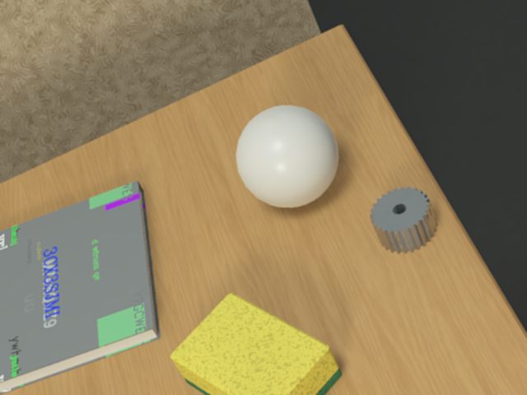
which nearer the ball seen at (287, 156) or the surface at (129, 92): the ball seen at (287, 156)
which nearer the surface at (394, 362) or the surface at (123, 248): the surface at (394, 362)
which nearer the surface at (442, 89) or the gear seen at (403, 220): the gear seen at (403, 220)
